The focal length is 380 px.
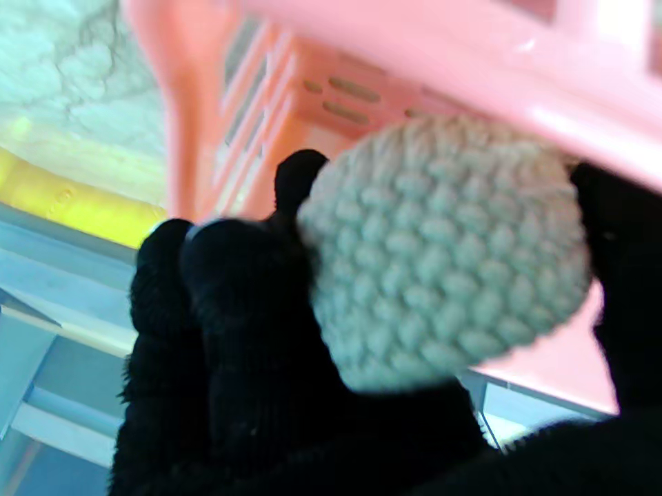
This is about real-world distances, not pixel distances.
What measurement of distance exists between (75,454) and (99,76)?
375 mm

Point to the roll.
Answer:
(445, 251)

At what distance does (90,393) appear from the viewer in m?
0.396

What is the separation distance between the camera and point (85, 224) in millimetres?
442

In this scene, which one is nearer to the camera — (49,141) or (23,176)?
(49,141)

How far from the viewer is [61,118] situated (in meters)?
0.270

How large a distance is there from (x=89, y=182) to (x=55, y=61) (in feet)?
0.968

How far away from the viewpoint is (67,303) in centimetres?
42.0

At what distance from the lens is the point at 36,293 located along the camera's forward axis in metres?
0.419

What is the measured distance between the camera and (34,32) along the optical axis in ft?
0.565

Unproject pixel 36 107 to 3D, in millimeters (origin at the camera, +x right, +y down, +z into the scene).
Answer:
(-205, -99, 263)

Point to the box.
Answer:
(617, 152)

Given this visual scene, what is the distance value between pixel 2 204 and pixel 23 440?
0.848 ft

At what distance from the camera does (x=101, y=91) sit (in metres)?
0.210

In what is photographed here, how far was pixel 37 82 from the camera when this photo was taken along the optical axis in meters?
0.223

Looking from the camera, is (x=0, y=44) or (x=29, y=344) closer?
(x=0, y=44)

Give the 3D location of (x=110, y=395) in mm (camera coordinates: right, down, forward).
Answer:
(-232, 156, 396)

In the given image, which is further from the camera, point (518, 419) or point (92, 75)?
point (518, 419)

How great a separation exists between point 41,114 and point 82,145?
46 millimetres
